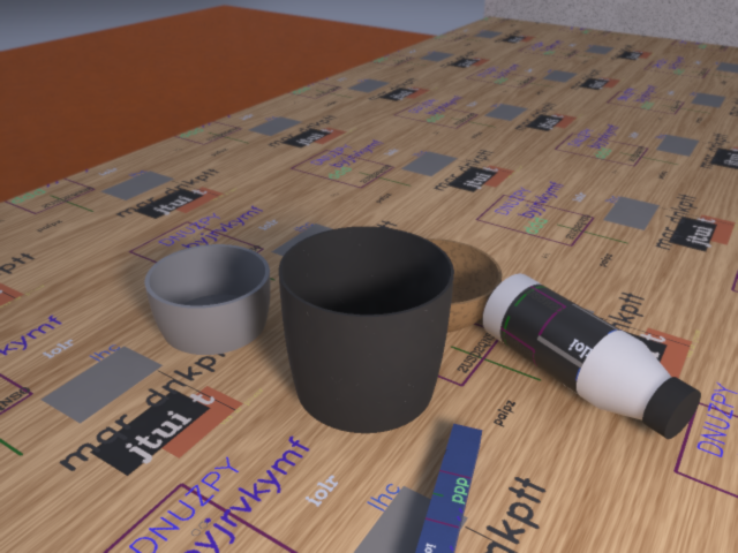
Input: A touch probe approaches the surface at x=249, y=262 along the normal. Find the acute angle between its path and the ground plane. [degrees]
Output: 2
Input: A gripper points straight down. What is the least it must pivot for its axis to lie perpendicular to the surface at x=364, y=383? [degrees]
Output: 87
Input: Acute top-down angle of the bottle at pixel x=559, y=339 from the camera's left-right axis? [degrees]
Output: 54
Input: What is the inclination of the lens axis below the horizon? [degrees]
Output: 32
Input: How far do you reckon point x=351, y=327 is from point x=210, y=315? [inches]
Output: 5
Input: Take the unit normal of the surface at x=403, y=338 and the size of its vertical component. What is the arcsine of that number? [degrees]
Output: 1
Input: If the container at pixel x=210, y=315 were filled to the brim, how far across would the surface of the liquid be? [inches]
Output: 3
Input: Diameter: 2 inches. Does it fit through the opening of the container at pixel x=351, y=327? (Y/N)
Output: Y
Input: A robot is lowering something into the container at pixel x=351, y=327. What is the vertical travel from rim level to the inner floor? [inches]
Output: 3
